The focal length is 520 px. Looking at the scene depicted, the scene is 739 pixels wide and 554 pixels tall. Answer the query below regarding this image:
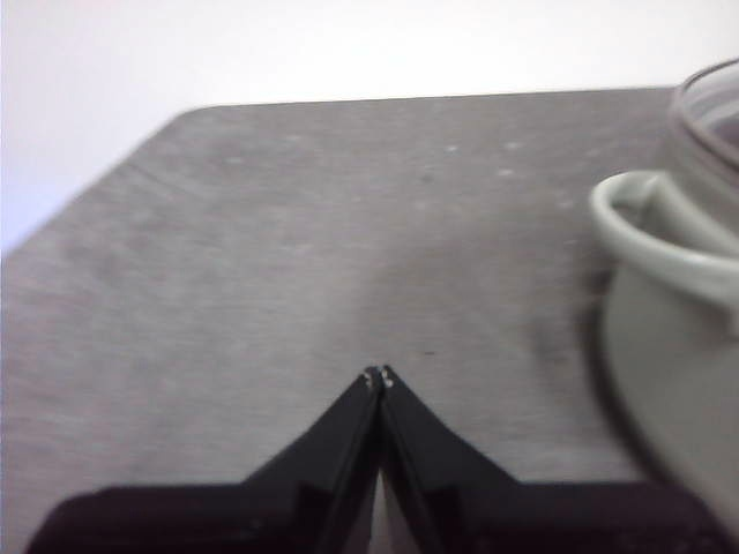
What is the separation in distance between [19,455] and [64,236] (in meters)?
0.242

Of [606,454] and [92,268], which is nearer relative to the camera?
[606,454]

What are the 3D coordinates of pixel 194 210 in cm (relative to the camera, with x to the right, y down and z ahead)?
(-16.6, -6.1, 47.4)

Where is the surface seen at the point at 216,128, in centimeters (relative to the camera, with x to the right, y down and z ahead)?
(-20.6, -19.0, 66.9)

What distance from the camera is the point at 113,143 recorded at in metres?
0.788

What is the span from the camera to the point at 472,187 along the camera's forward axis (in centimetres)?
48.8

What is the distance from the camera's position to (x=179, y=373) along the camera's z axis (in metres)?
0.301

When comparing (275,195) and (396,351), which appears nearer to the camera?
(396,351)

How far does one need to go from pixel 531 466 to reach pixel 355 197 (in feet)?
0.994

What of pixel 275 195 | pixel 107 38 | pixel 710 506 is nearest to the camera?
pixel 710 506

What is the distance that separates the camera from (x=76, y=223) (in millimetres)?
465

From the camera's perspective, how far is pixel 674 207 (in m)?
0.189

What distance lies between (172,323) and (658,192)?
0.928 ft

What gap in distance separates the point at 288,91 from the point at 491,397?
600mm

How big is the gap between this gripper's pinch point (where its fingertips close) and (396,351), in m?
0.178

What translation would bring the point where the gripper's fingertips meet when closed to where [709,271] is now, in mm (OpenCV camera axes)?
(96, -29, 20)

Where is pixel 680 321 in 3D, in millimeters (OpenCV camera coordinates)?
(110, 16, 192)

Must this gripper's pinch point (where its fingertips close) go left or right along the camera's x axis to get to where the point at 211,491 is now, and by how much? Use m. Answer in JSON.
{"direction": "left", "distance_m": 0.018}

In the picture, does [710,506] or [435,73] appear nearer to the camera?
[710,506]

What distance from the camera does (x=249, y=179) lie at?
0.529 meters

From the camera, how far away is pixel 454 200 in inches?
18.40

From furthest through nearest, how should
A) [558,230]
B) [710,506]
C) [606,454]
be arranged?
1. [558,230]
2. [606,454]
3. [710,506]

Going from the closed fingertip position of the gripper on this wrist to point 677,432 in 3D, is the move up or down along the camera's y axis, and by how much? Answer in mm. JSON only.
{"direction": "down", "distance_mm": 33}

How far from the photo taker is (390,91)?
0.742 metres

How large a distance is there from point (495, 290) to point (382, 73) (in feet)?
1.575

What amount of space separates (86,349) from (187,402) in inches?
3.52

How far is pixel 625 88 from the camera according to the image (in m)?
0.715
